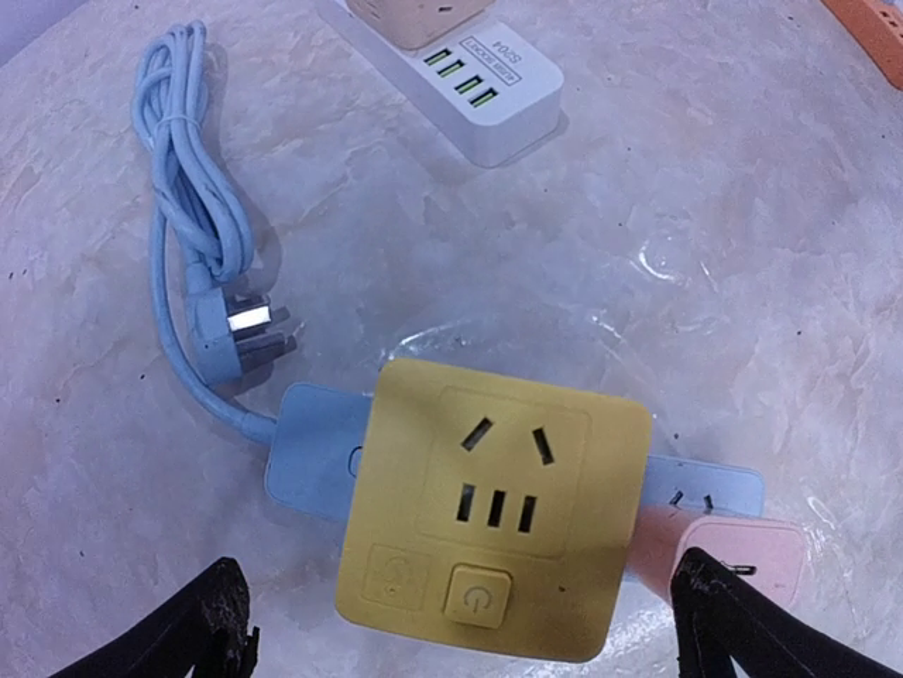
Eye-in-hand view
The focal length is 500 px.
> With the photo rotated by two full turns, is the pale blue power strip at x=315, y=455 to the left or right of the white power strip at x=487, y=88?
Left.
> Does `assert z(the pale blue power strip at x=315, y=455) >= z(the pink charger at x=764, y=550)` pass, with z the distance along the camera's optical axis?
Yes.
> Suppose a sheet of paper hides the photo's right half. Would most of the pink charger at x=764, y=550 be hidden?
Yes.
> A stop to keep the pink charger at x=764, y=550 from being shoved away by the gripper should go on which side of the pink charger at x=764, y=550, right or left, in the camera's view?
Right.
> When the white power strip at x=487, y=88 is pulled away from the pale blue power strip at x=315, y=455, which side of the white power strip at x=487, y=88 goes last, right or left?
Left.
> If this photo were flipped upside down, would the pink charger at x=764, y=550 appear below the white power strip at x=487, y=88?
No.
